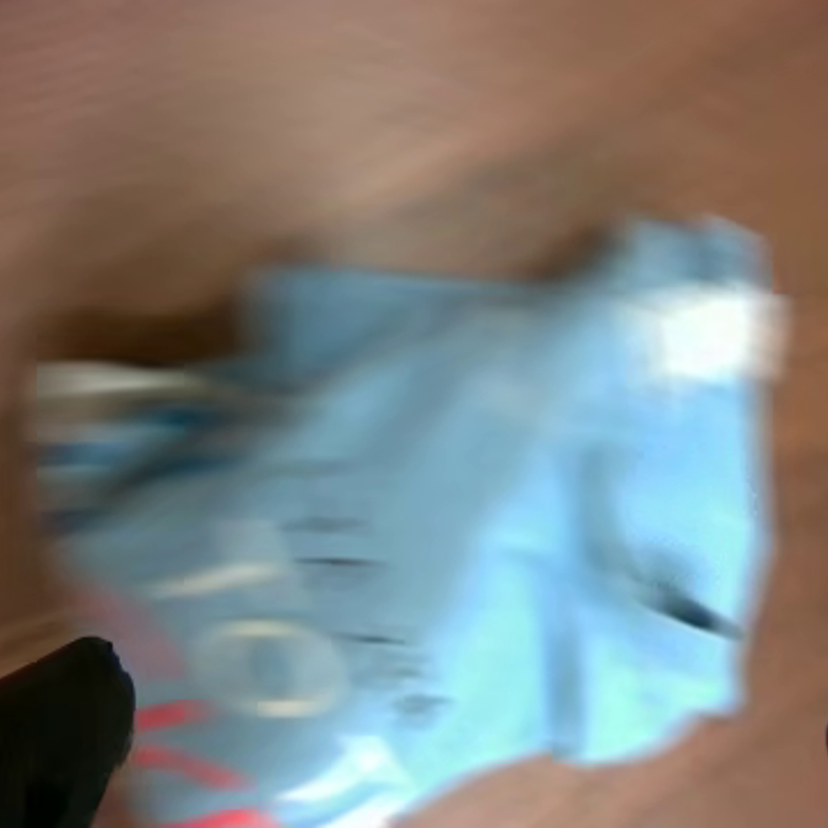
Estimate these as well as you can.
range to the blue fabric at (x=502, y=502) from gripper tips - 142 millimetres.
